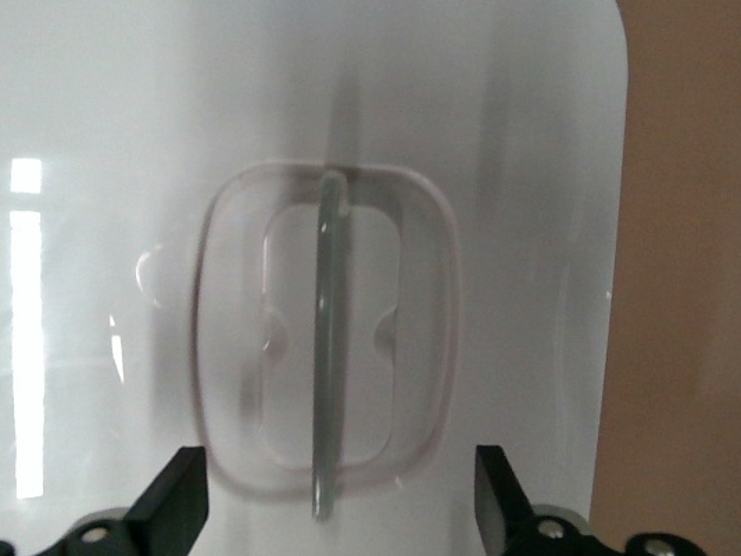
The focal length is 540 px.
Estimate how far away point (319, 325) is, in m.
0.230
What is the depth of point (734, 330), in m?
0.421
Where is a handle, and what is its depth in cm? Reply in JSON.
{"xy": [326, 355], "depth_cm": 23.1}
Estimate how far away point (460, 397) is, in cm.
24.9
